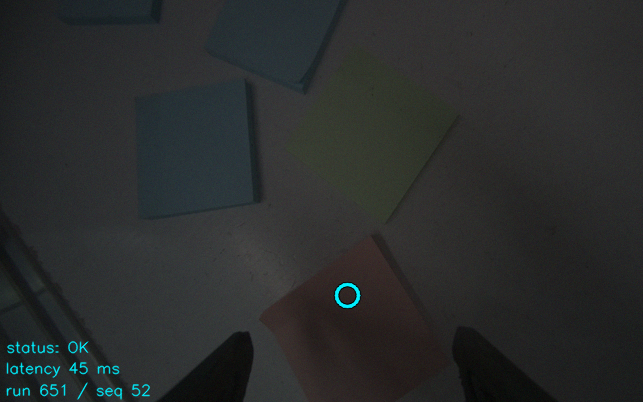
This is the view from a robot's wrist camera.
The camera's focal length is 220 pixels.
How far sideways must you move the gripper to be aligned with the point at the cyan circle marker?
Right: 0.5 cm
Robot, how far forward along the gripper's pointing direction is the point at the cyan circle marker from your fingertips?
3.5 cm
